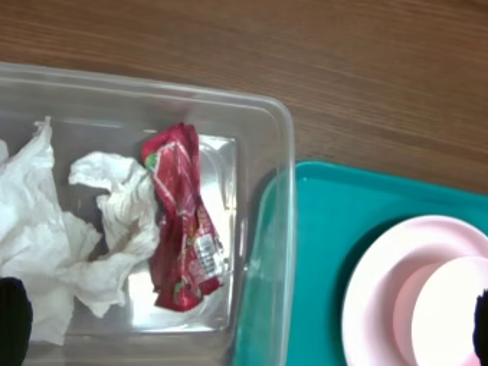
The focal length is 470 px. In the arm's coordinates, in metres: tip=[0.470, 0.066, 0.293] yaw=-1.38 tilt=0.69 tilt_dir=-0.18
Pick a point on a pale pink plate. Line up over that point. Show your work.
Pale pink plate: pixel (431, 239)
Spot straight below the gripper: (152, 245)
Offset right in the image ~ 0.252 m
Offset up in the image ~ 0.002 m
Image right, in the arm's axes = (cos(yaw), sin(yaw)) = (cos(-1.38), sin(-1.38)) = (0.190, -0.982)
Image up, in the arm's axes = (-sin(yaw), cos(yaw)) = (0.982, 0.190)
Move = offset right * image right + offset up * image up = 0.252 * (0.190, -0.982) + 0.002 * (0.982, 0.190) = (0.050, -0.247) m
Target = tip + move = (0.470, 0.066) + (0.050, -0.247) = (0.520, -0.181) m
Length of the move = sqrt(0.050**2 + (-0.247)**2) = 0.252 m
Lined up before moving (within 0.02 m)? 0.252 >= 0.02, so no
